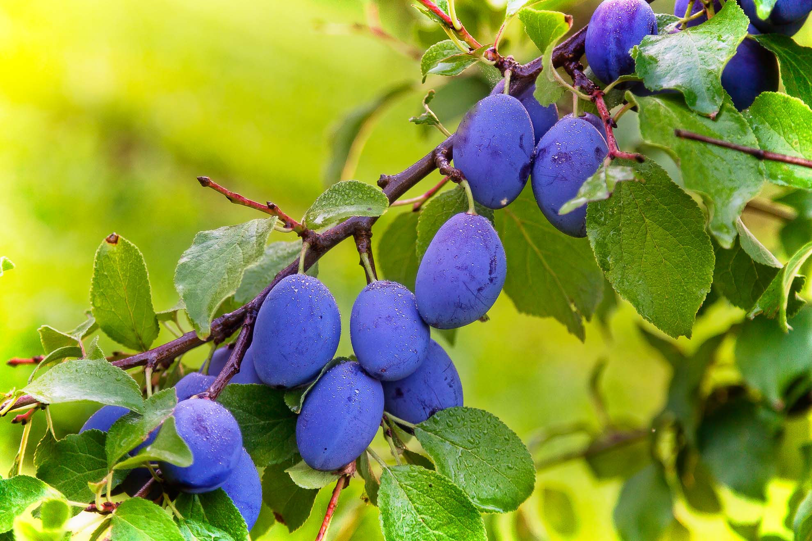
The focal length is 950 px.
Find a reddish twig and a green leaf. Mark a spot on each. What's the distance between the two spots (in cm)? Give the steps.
Reddish twig: pixel (253, 204), depth: about 32.4 cm
Green leaf: pixel (654, 249), depth: about 33.8 cm
Offset across the image: about 14.1 cm
Depth offset = 33.8 - 32.4 = 1.4 cm
Distance = sqrt(offset across the image^2 + depth offset^2) = sqrt(14.1^2 + 1.4^2) = 14.2 cm
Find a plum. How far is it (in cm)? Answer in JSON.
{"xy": [566, 170], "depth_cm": 33.6}
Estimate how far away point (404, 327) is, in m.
0.336
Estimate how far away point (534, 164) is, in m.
0.351
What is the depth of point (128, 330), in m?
0.382
